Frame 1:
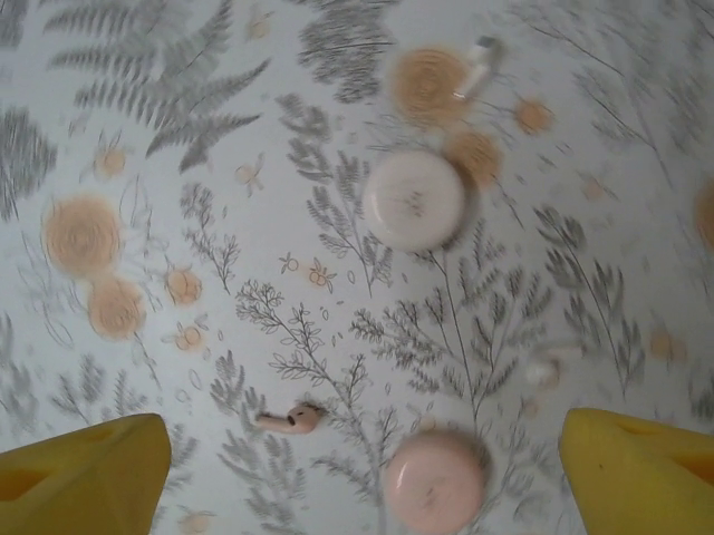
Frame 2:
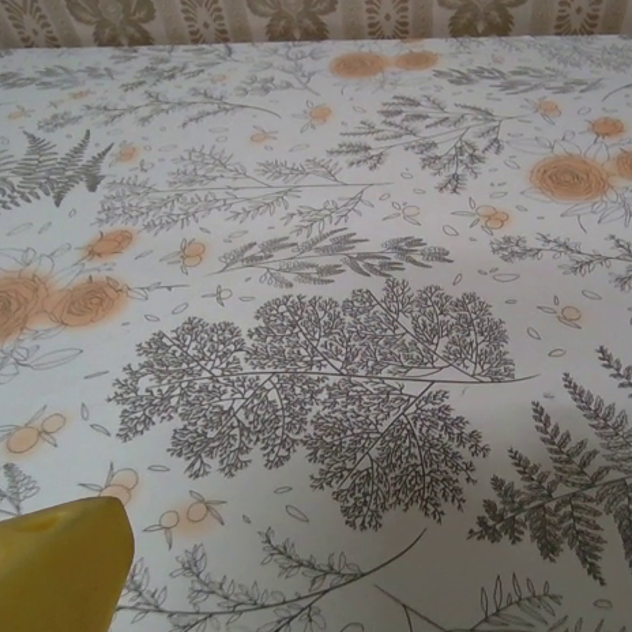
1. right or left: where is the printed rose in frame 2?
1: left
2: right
2
